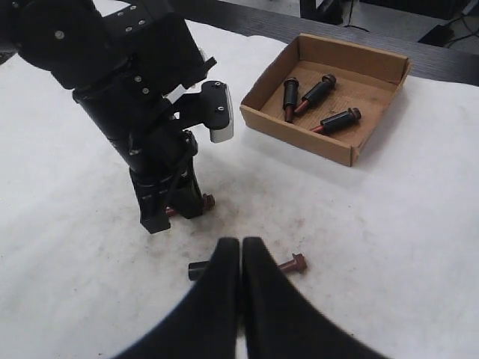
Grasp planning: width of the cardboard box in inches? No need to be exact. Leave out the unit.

6

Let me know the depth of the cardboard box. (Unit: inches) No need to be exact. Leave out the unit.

20

